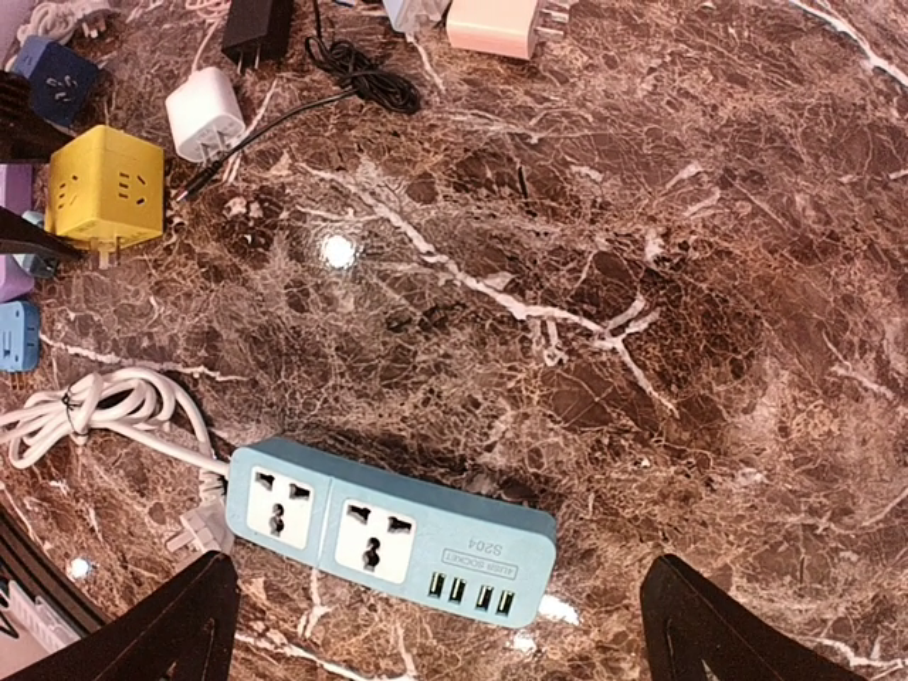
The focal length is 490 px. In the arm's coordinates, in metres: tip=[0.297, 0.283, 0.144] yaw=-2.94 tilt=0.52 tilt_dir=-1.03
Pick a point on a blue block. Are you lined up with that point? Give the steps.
Blue block: at (20, 318)
Spot straight below the gripper: (497, 465)
Error right in the image ≈ -0.363 m
Error up in the image ≈ 0.082 m
Image right, in the arm's axes = (cos(yaw), sin(yaw)) = (cos(-2.94), sin(-2.94)) = (-0.980, -0.200)
Image up, in the arm's axes = (-sin(yaw), cos(yaw)) = (0.200, -0.980)
Move = error right * image right + error up * image up = -0.363 * (-0.980, -0.200) + 0.082 * (0.200, -0.980) = (0.372, -0.008) m
New position = tip + move = (0.297, 0.283) + (0.372, -0.008) = (0.669, 0.275) m
Distance to move = sqrt(0.372^2 + (-0.008)^2) = 0.372 m
Lined up (within 0.02 m)? 0.372 >= 0.02, so no
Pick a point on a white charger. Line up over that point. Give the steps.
White charger: at (203, 107)
Spot straight below the gripper: (497, 465)
Error right in the image ≈ -0.157 m
Error up in the image ≈ 0.194 m
Image right, in the arm's axes = (cos(yaw), sin(yaw)) = (cos(-2.94), sin(-2.94)) = (-0.980, -0.200)
Image up, in the arm's axes = (-sin(yaw), cos(yaw)) = (0.200, -0.980)
Move = error right * image right + error up * image up = -0.157 * (-0.980, -0.200) + 0.194 * (0.200, -0.980) = (0.193, -0.159) m
New position = tip + move = (0.297, 0.283) + (0.193, -0.159) = (0.490, 0.124) m
Distance to move = sqrt(0.193^2 + (-0.159)^2) = 0.250 m
Already lined up (within 0.02 m)? 0.250 >= 0.02, so no
